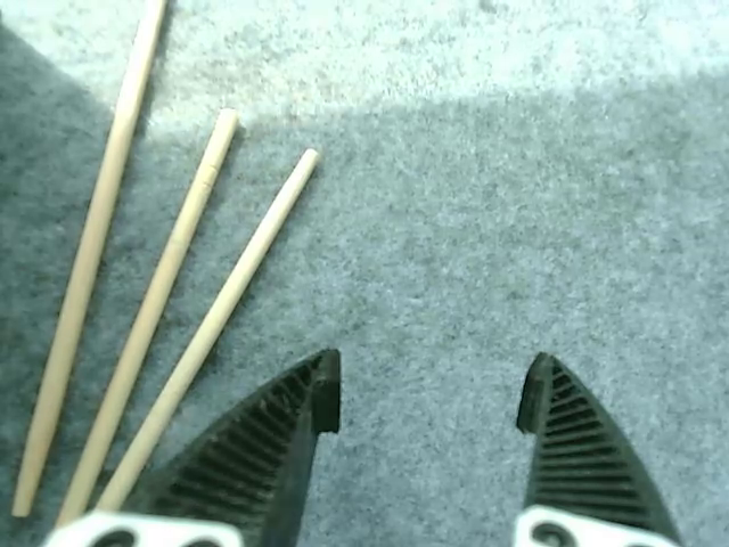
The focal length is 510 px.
Is the distance from the camera to the surface at (663, 30) greater than the distance to the surface at (361, 318)? Answer: yes
How far away from the viewer does the surface at (485, 32) sit? Use a full sentence. Answer: Along the camera's viewing axis, the surface at (485, 32) is 189 mm out.
Is it the case that the surface at (600, 439) lies farther from the camera than the surface at (404, 475)? Answer: no
Depth estimate for the surface at (635, 491), please. Use a full sentence. Answer: The surface at (635, 491) is at a depth of 82 mm.
At what distance from the camera does the surface at (668, 472) appear? Use a full sentence. Answer: The scene depth at the surface at (668, 472) is 161 mm.
What is the direct line distance between the surface at (600, 439) and the surface at (485, 32)? Use a full sentence. Answer: The straight-line distance between the surface at (600, 439) and the surface at (485, 32) is 153 mm.
